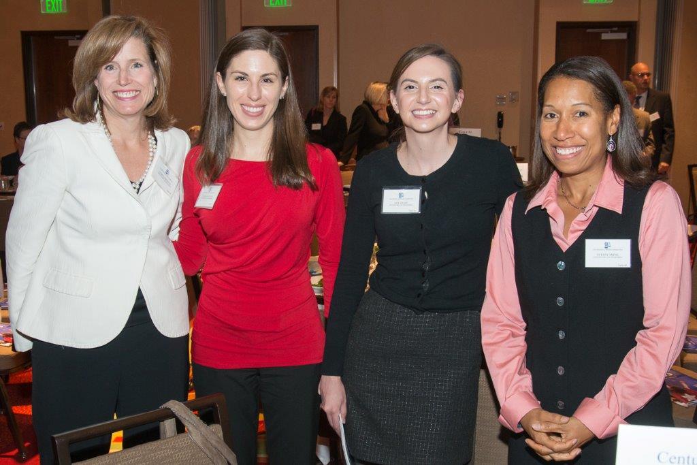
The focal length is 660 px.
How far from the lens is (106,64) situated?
190cm

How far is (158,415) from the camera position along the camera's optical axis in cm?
141

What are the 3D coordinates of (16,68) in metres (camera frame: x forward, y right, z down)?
(10.05, -5.04, -2.49)

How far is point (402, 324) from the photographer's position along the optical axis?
5.78ft

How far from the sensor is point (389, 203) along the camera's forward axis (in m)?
1.80

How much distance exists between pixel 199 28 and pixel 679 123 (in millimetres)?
7195

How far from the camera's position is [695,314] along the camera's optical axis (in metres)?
2.96

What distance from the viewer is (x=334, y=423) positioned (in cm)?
188

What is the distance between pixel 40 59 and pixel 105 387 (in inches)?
386

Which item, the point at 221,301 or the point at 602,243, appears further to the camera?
the point at 221,301

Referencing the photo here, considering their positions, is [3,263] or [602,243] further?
[3,263]

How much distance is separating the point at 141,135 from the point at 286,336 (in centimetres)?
77

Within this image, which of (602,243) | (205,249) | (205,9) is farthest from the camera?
(205,9)

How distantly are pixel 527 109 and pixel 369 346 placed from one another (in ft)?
30.3

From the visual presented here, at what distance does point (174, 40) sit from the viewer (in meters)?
9.95

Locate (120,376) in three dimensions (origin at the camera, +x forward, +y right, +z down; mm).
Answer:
(1881, -646, 408)

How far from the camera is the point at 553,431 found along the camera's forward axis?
1519 mm

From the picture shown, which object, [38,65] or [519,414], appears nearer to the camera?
[519,414]

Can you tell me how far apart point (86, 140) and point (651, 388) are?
1578 millimetres

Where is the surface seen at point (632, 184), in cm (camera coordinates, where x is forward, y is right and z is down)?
(152, 65, -11)

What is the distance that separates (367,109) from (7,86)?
223 inches

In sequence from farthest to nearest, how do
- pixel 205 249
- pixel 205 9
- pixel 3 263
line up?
1. pixel 205 9
2. pixel 3 263
3. pixel 205 249

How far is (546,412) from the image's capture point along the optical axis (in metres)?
1.55
